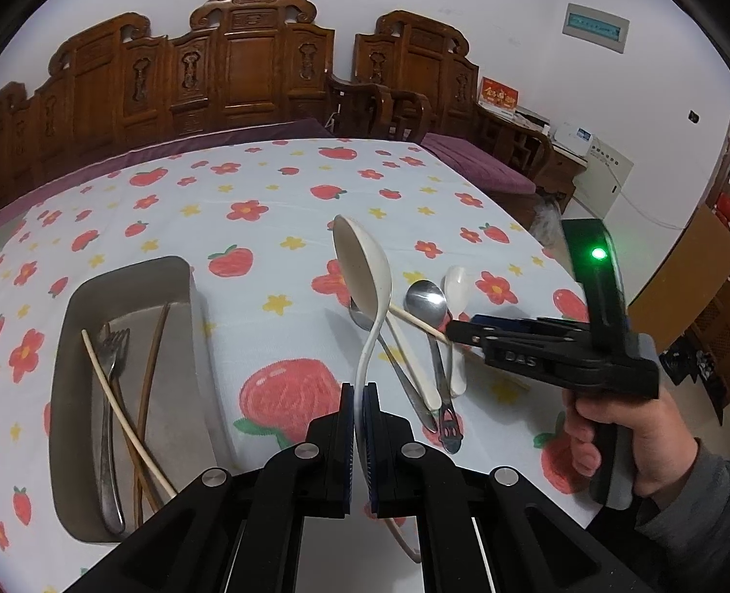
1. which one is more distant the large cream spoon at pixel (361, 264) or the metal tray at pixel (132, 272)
It would be the metal tray.
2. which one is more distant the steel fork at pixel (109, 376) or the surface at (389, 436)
It would be the steel fork at pixel (109, 376).
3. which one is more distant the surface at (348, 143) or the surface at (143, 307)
It would be the surface at (348, 143).
